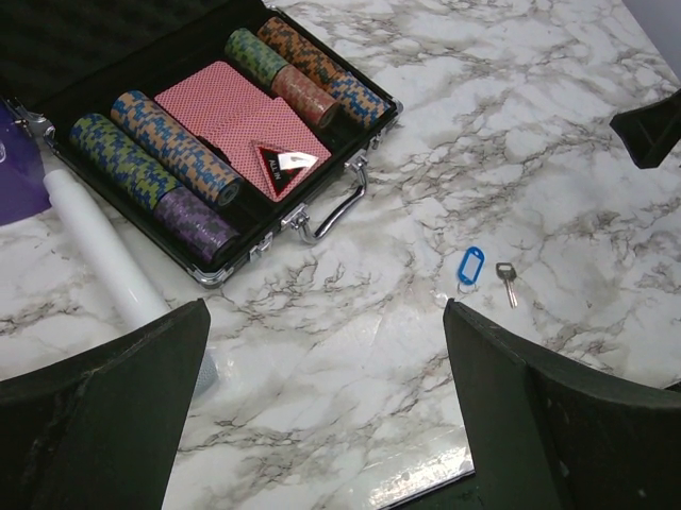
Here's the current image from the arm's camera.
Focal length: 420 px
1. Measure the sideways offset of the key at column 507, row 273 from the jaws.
It's 18.9cm right.
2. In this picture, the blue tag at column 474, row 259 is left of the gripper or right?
Right.
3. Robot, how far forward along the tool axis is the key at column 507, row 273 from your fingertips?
Roughly 20.4cm.
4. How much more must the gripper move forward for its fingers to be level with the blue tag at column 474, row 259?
Estimated 21.2cm.
